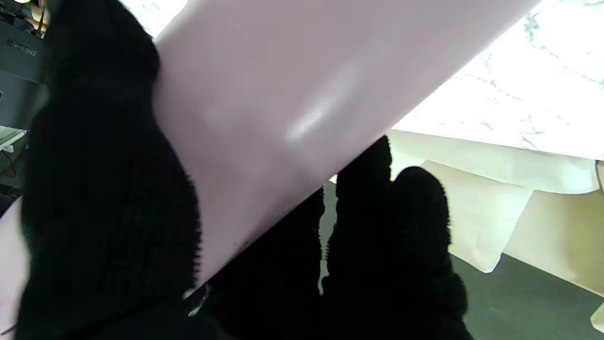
how far pixel (266,64) from pixel (402,230)
Answer in centimeters. -> 6.6 centimeters.
how far pixel (228,110) from pixel (510,232)
Answer in centimeters. -> 55.6 centimeters.
how far pixel (594,196) from pixel (303,5)
Answer in centimeters. -> 56.3 centimeters.
From this vantage point, how far off is pixel (594,196) (centimeters)? -> 45.5 centimeters.
Identify whichever of pixel (303,5) and pixel (510,232) lies farther from the camera. -> Pixel (510,232).
Estimate how far from the lens pixel (402,230) is. Answer in centimeters. -> 10.1 centimeters.
